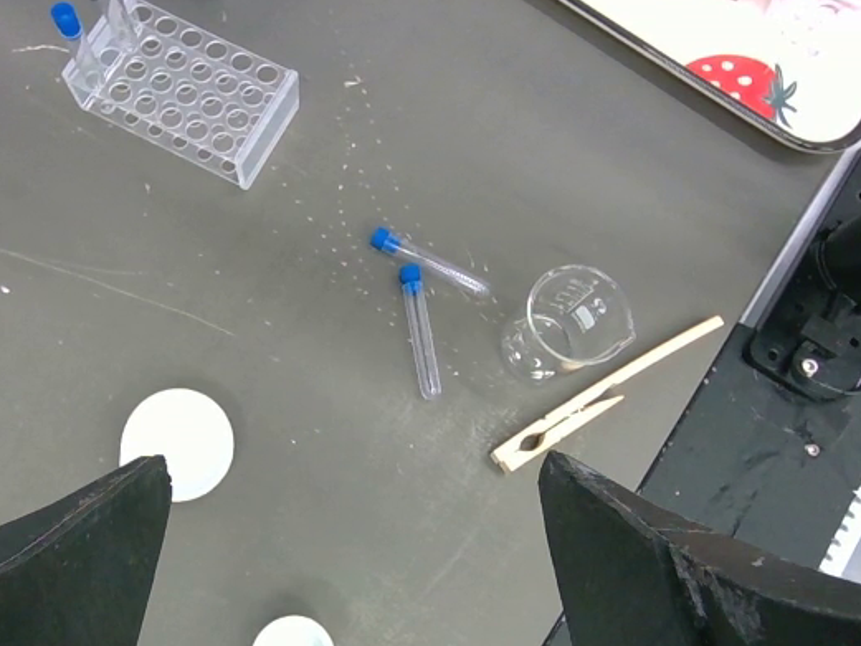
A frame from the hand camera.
- Distance of the blue cap at (65, 17) from the gripper fingertips?
A) 34cm B) 18cm
- A
